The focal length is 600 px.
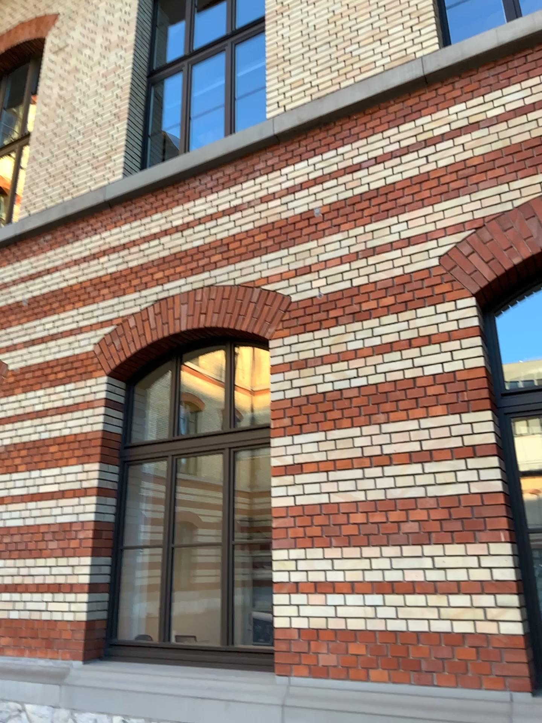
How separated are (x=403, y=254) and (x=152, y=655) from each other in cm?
373

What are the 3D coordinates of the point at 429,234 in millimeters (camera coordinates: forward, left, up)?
(4297, -1140, 855)

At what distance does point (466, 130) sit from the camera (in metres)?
4.40

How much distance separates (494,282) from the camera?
4012 mm

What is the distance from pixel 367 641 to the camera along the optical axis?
3.66 metres

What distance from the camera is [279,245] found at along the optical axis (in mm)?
4922

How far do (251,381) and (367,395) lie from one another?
1.13m

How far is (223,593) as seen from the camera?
4.58 meters

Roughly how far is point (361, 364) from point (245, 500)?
1.44 m

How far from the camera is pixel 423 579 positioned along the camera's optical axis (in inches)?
142

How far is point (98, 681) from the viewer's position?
14.3ft

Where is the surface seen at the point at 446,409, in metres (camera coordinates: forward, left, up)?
(3.86, -1.13, -0.36)

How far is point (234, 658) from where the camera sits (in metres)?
4.33

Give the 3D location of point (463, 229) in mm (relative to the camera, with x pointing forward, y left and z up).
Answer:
(4188, -1347, 872)

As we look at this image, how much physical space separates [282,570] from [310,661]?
1.87ft

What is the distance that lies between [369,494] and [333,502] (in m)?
0.26

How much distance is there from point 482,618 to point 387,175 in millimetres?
3155

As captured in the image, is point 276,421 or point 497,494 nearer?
point 497,494

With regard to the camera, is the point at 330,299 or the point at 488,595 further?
the point at 330,299

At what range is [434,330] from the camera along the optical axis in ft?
13.4
